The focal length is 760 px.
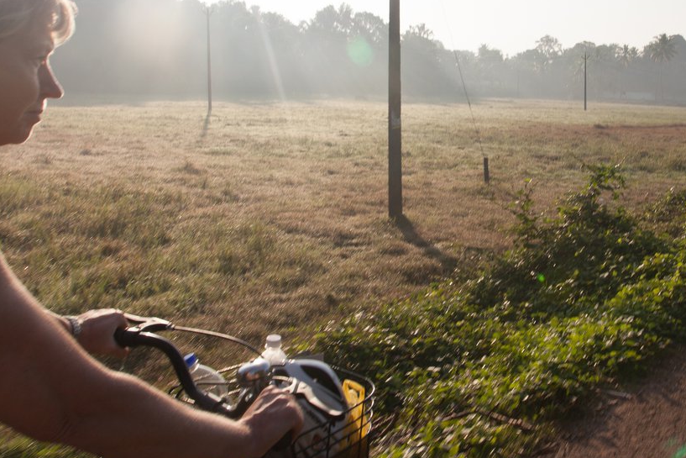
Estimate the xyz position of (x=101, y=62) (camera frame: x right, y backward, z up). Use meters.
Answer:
(-22.77, -76.38, 16.14)

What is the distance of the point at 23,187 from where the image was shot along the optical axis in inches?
560

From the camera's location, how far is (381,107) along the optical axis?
56.8 metres

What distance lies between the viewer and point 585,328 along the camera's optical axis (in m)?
5.16

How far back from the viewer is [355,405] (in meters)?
1.86

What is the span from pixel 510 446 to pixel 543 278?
432 cm

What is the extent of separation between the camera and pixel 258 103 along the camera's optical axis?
194 ft

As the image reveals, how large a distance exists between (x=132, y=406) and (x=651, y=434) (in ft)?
10.7

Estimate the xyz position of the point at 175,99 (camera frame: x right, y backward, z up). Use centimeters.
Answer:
(-1347, -6474, 1075)

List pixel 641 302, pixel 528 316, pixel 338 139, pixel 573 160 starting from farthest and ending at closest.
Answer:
pixel 338 139 → pixel 573 160 → pixel 528 316 → pixel 641 302

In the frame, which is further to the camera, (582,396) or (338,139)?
(338,139)

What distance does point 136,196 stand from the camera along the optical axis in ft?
47.9

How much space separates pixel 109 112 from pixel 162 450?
43867mm

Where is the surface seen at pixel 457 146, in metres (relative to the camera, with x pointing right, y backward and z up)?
(4.18, -27.21, 2.98)

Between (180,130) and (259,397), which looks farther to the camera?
(180,130)

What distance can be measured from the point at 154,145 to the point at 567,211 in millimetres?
18634

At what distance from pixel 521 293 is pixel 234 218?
6496 millimetres

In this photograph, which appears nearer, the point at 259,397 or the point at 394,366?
the point at 259,397

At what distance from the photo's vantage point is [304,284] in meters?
9.10

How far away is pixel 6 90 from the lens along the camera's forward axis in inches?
60.0

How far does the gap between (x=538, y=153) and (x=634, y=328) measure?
20281 mm

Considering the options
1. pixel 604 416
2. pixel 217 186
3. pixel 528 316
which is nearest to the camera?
pixel 604 416

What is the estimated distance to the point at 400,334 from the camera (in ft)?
20.8
